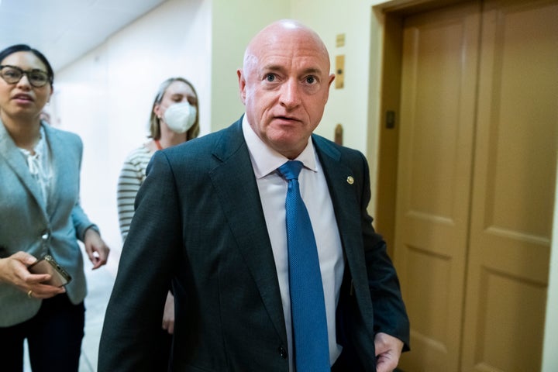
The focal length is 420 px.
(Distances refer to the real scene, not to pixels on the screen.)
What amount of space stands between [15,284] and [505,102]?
6.64ft

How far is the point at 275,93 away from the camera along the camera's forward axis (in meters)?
0.94

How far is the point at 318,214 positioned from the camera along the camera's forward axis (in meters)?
1.05

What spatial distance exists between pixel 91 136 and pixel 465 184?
5.20 metres

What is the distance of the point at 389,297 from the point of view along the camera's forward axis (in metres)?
1.14

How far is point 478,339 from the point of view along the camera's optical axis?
2.04m

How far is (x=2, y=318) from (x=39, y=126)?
0.68m

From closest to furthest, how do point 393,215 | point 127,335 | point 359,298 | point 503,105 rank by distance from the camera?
point 127,335 → point 359,298 → point 503,105 → point 393,215

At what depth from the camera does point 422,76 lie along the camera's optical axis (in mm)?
2209

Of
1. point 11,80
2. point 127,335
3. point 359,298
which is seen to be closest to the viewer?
point 127,335

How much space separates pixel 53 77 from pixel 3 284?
0.77 m

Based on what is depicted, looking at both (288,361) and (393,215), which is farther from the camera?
(393,215)

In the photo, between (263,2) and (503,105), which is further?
(263,2)

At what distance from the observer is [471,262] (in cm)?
204

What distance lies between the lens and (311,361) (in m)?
0.93

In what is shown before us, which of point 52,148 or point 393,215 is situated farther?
point 393,215

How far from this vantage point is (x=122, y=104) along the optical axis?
14.5 feet

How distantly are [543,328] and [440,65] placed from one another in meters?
1.30

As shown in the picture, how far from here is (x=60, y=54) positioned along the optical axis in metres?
5.79

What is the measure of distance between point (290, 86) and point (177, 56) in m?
2.43

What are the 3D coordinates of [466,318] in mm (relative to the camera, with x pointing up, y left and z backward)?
(-659, -928, -2078)

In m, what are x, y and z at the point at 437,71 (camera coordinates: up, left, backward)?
(0.58, -0.81, -2.13)

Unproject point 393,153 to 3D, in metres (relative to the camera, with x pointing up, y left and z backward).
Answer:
(0.18, -0.63, -2.32)
